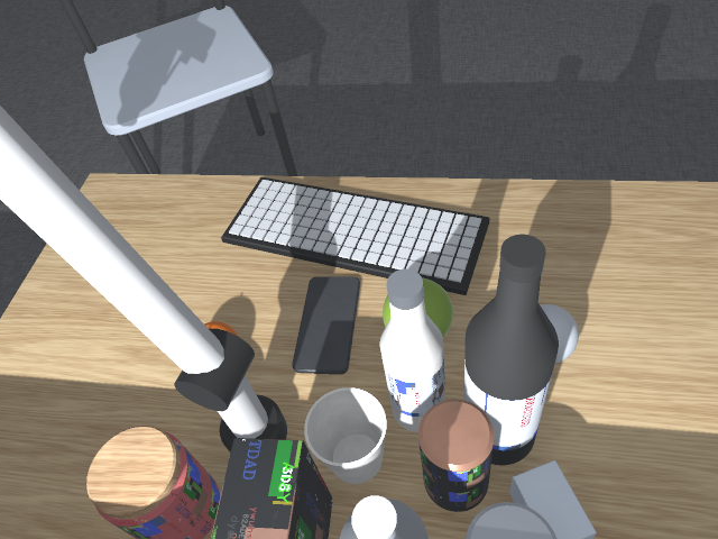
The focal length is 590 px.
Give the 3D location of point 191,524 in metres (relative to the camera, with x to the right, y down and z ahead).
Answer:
(-0.161, 0.244, 0.573)

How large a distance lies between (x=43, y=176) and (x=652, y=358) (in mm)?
625

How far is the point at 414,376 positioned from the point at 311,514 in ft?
0.497

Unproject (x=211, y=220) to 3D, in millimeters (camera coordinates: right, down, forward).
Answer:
(-221, -74, 897)

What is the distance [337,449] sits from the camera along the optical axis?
0.645m

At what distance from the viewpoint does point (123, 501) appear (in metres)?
0.515

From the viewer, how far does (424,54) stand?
7.456ft

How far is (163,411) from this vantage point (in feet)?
2.317

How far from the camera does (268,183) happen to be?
2.975ft

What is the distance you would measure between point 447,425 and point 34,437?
0.500 meters

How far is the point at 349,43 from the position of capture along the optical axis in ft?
7.836

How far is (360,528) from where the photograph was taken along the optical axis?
38.8 centimetres

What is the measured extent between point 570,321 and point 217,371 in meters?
0.375

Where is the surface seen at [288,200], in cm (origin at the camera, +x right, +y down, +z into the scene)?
(-10.3, -10.2, 87.8)

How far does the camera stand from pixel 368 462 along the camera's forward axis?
0.564 meters

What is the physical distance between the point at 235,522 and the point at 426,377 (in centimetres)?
20.8

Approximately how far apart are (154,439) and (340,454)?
19.7 centimetres

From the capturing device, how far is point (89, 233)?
1.367 ft
